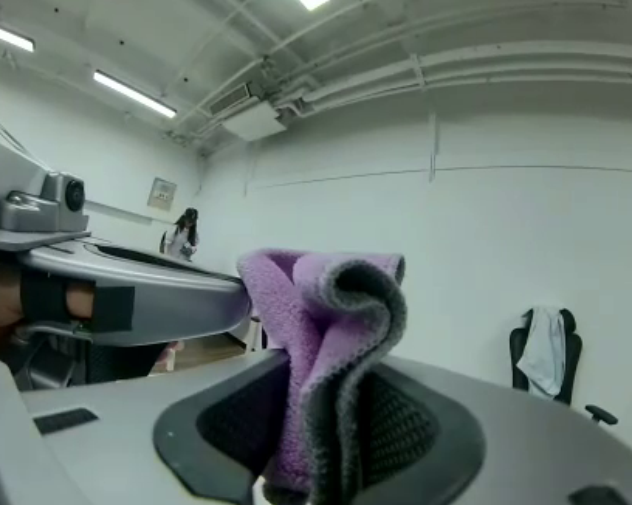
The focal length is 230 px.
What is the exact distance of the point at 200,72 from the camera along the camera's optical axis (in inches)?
97.69

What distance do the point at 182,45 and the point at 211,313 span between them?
3.555 m

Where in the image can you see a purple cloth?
(318,307)

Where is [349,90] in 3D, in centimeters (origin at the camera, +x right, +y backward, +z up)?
(29.7, -186.3, 149.2)

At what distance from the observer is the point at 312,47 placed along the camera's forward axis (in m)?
2.001

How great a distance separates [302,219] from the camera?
2.557 meters

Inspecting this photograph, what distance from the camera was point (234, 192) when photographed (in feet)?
11.615

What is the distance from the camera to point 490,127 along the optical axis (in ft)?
4.860

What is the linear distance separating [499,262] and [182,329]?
1.821m

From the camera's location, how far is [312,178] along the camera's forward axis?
257.6 centimetres

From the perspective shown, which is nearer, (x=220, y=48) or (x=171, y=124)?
(x=220, y=48)

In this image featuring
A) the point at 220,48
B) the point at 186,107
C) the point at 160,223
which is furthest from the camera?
the point at 160,223

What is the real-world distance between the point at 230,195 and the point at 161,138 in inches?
76.71

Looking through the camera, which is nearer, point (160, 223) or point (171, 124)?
point (171, 124)

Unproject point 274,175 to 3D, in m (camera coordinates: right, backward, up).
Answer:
(-0.555, -3.007, 1.020)

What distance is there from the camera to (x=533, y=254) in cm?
121.2

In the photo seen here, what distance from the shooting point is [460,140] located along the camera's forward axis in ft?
5.349

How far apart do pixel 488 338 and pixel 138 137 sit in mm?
5499
